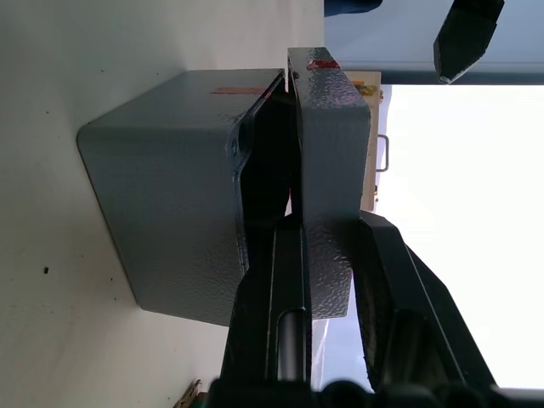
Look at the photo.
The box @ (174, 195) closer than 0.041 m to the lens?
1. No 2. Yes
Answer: 1
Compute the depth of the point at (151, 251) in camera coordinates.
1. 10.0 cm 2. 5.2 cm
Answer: 1
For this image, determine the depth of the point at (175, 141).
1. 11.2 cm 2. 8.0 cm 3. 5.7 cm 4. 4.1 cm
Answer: 2
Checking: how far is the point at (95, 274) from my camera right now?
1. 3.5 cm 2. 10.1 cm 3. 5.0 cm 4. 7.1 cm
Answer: 2
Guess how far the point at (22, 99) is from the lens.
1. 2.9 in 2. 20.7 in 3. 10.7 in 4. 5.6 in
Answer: 1
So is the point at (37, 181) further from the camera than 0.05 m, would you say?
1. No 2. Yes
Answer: 2
